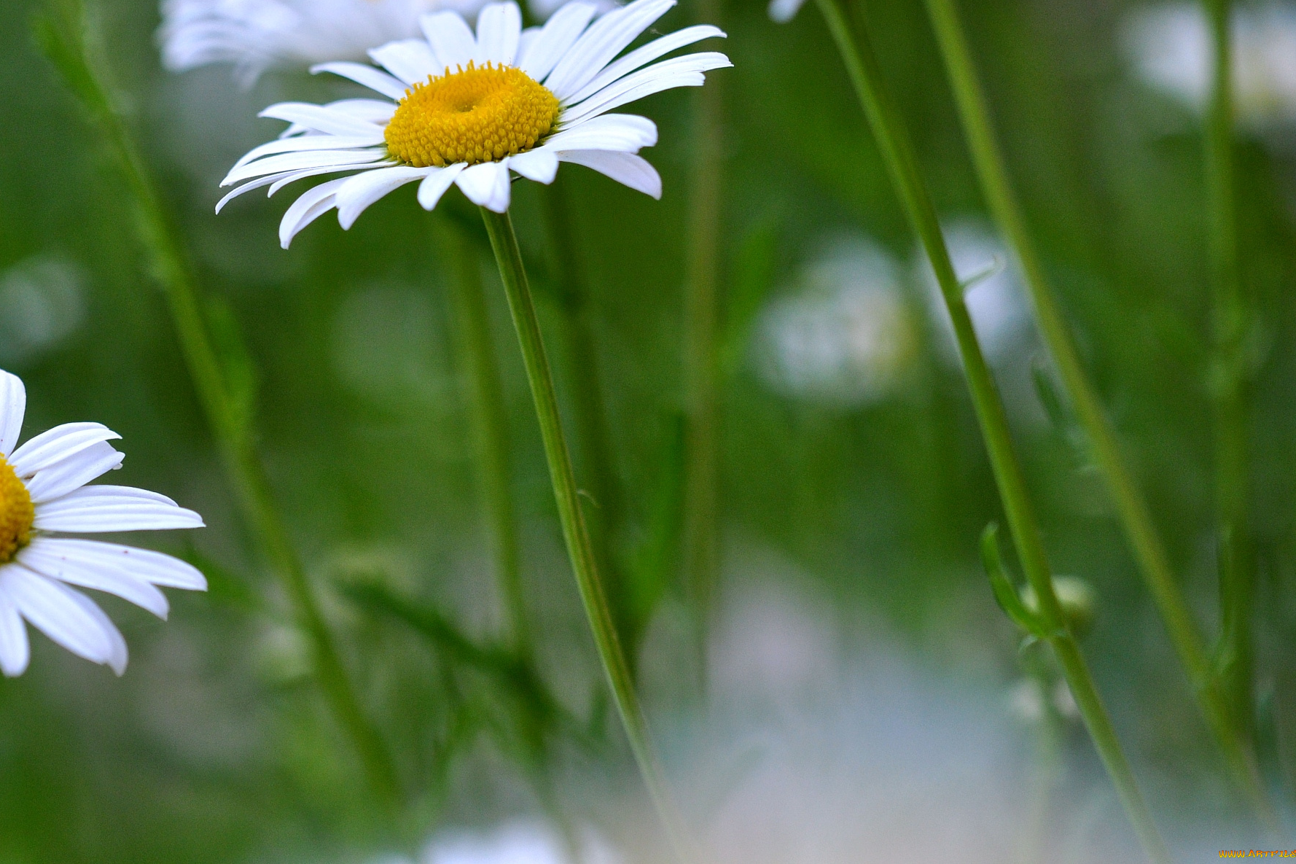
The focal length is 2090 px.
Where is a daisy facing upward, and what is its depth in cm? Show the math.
Pixel: (479, 111)
Endpoints: (224, 181), (720, 53)
Size in pixels = sqrt((720 - 224)^2 + (181 - 53)^2) = 512 px
Actual size ≈ 5.1 cm
Distance from the camera = focal length * actual size / size in pixels = 2090 * 5.1 / 512 = 20.8 cm
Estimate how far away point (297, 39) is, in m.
0.265
